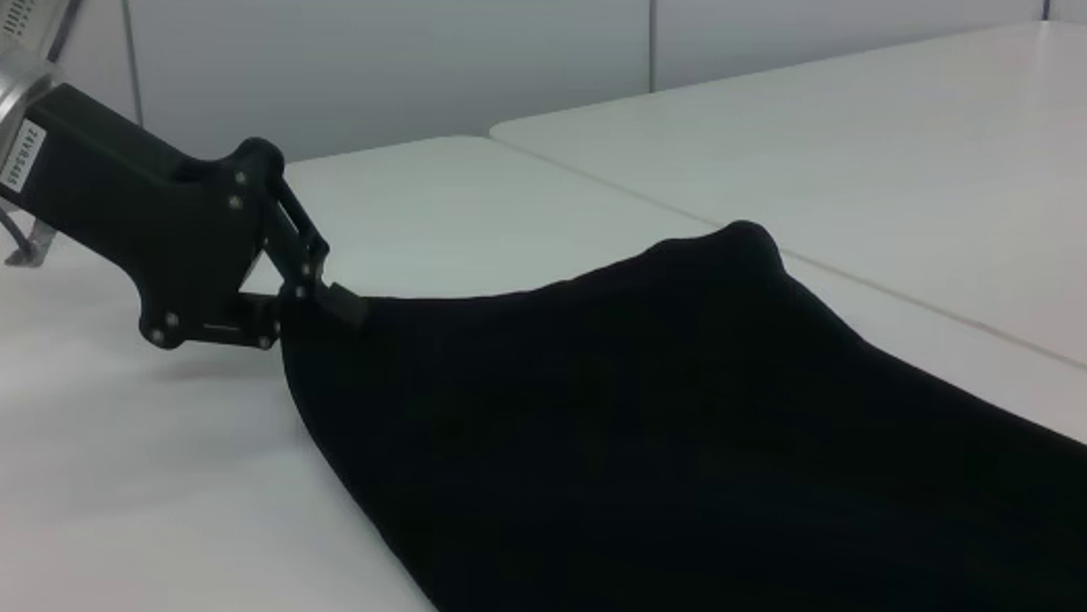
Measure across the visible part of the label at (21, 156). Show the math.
Physical span ~ 2.5 cm
Edges: (8, 188), (35, 126)
Apparent span = sqrt((35 - 8)**2 + (188 - 126)**2) = 68 px
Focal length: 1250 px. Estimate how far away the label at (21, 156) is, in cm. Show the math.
Depth = focal length * physical span / apparent span = 1250 * 2.5 / 68 = 46.0 cm
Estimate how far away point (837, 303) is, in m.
0.56
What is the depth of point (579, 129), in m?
0.86
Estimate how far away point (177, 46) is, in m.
0.86
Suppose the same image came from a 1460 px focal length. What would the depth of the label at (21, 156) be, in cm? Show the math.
Depth = focal length * physical span / apparent span = 1460 * 2.5 / 68 = 53.7 cm
